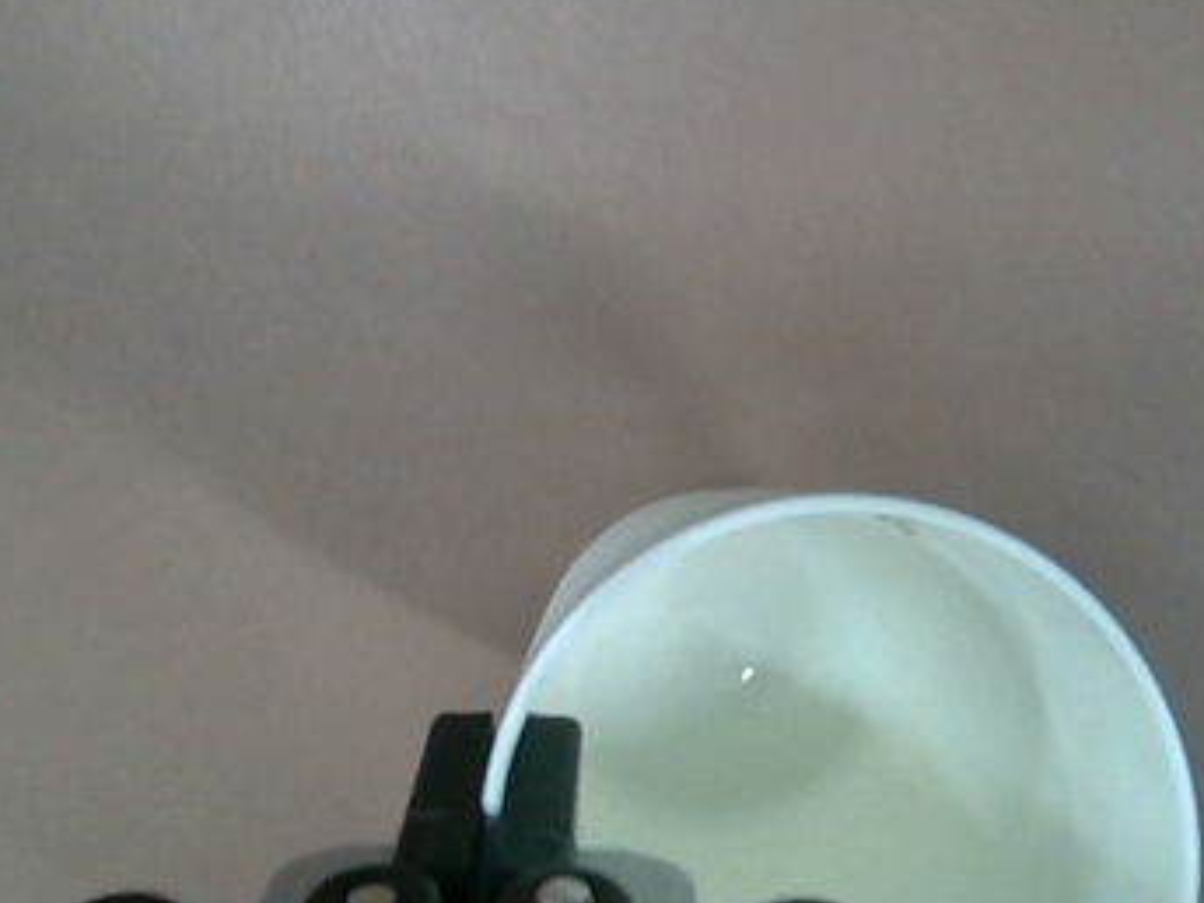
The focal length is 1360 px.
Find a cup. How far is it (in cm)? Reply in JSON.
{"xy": [859, 701], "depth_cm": 20.7}
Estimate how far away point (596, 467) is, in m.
0.250
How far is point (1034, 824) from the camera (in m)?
0.170
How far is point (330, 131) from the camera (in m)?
0.247
